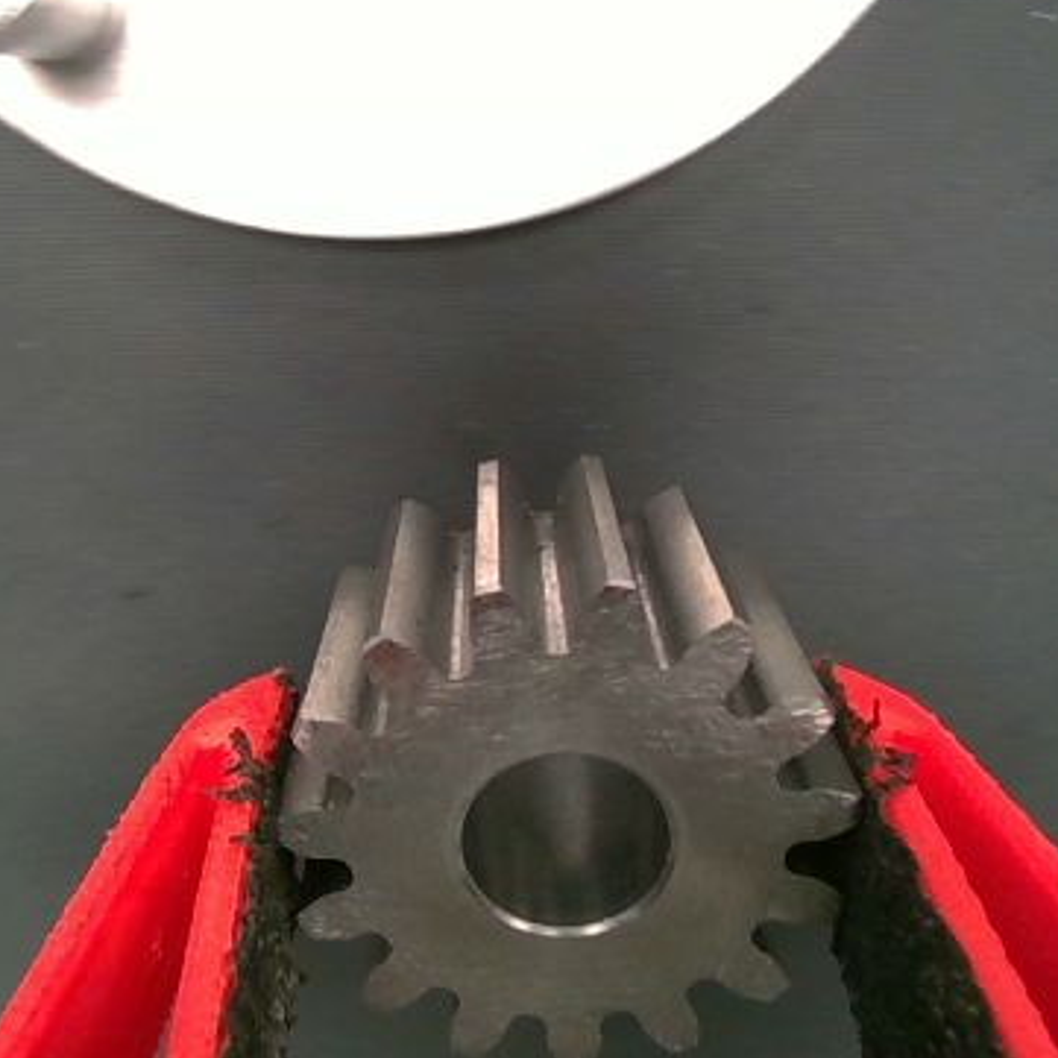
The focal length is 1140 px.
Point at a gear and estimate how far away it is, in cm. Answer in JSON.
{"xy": [637, 804], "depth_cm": 8.5}
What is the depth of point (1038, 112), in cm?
12.3
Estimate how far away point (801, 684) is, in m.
0.08
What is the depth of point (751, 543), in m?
0.14
